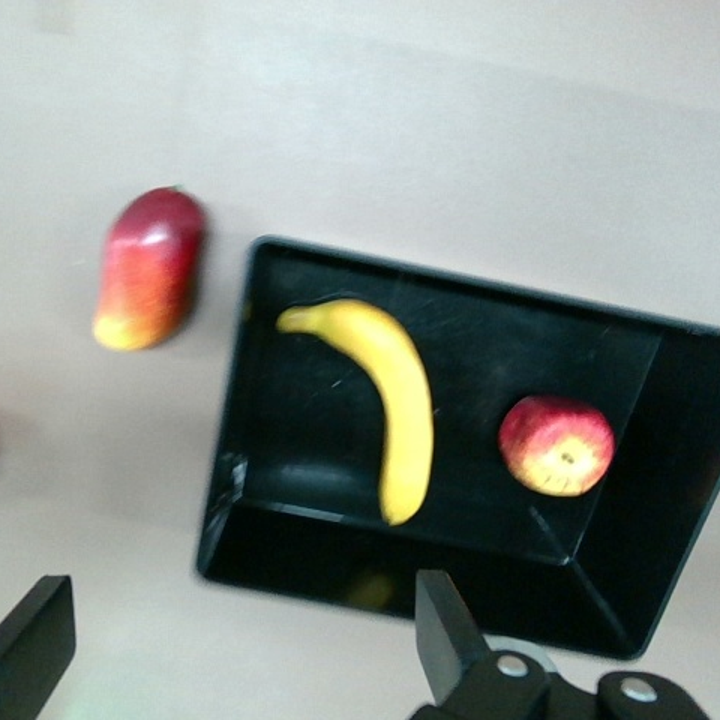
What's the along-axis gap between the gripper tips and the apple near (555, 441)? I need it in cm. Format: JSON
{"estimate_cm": 23.0}

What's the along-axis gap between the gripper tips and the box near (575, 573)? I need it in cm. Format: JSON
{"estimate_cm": 30.7}

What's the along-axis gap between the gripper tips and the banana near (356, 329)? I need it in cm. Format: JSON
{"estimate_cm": 24.4}

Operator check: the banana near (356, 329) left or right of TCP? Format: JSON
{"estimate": "right"}

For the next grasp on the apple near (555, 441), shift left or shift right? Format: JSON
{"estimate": "right"}

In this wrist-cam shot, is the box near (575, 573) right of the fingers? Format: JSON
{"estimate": true}

